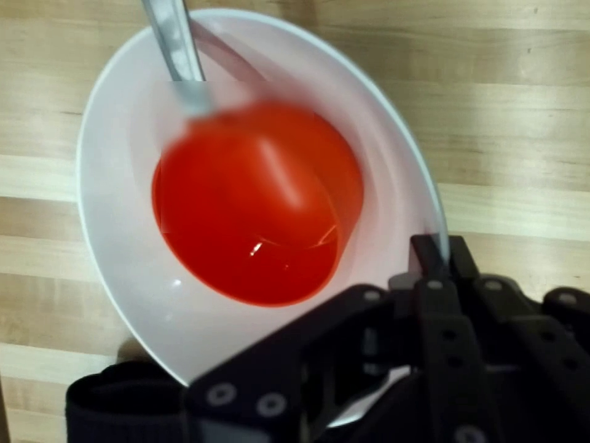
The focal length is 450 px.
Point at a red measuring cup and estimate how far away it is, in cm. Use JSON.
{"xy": [254, 209], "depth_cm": 23.3}
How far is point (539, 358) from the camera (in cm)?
9.2
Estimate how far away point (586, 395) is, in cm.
7.9
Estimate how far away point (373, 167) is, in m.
0.21
